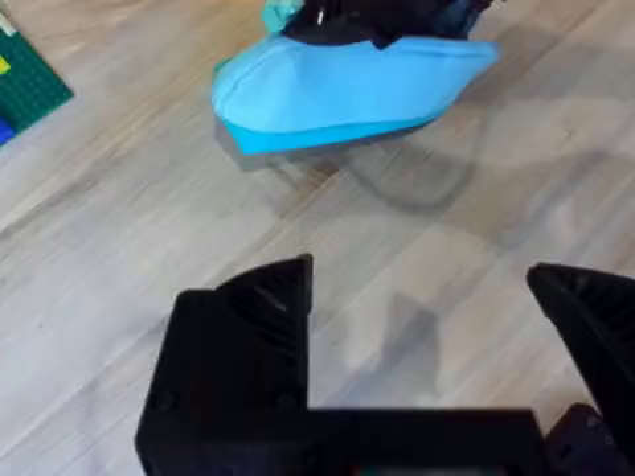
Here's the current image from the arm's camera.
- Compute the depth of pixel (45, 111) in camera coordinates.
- 40 centimeters
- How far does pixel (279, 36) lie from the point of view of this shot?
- 30 centimeters
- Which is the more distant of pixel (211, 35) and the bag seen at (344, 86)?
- pixel (211, 35)
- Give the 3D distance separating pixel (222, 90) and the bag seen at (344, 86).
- 9 centimeters
